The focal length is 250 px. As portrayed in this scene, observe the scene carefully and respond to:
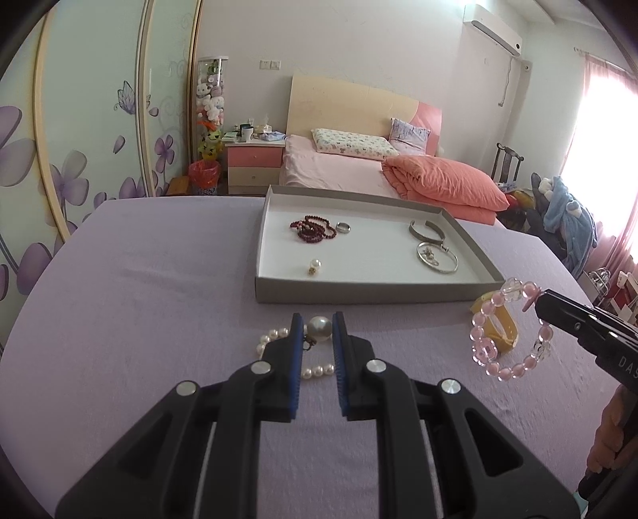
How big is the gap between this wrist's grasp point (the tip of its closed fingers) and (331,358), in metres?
0.086

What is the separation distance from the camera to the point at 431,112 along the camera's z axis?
1.891 m

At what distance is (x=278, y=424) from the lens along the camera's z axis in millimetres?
149

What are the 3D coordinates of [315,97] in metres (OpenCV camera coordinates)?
(-0.021, -1.366, 1.724)

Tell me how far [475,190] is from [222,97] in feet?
6.603

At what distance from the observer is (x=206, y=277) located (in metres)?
0.249

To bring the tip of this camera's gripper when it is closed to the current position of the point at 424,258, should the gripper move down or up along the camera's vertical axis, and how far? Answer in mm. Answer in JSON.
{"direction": "up", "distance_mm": 37}

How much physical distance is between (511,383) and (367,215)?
0.334 metres

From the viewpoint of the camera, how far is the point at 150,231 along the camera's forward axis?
29.5 centimetres

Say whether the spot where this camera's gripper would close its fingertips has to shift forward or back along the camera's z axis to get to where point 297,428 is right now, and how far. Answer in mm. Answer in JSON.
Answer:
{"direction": "forward", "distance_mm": 19}

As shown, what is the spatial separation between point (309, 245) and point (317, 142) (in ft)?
5.308

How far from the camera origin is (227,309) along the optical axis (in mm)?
223

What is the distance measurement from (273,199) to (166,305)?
23.2 centimetres

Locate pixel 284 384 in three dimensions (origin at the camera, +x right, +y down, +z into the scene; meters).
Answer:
(-0.011, 0.041, 0.073)

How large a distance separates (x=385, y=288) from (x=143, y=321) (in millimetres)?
244

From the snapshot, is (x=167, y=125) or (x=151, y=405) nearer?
(x=151, y=405)

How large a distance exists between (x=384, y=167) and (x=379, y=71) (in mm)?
1084

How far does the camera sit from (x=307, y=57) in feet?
5.020

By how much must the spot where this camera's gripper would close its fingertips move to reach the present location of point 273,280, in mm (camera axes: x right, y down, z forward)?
(-40, -17, 86)

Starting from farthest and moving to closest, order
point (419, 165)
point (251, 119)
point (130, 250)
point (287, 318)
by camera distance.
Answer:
1. point (251, 119)
2. point (419, 165)
3. point (130, 250)
4. point (287, 318)

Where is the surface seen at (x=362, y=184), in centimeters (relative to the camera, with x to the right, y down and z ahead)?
(24.9, -43.1, 132.2)

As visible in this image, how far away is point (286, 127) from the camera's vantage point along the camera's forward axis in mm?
1918

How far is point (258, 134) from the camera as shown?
5.772 feet

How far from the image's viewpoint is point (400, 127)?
1867 millimetres

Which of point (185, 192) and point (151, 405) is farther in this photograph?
point (185, 192)

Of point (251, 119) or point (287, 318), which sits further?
point (251, 119)

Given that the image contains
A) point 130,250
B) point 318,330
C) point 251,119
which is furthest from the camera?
point 251,119
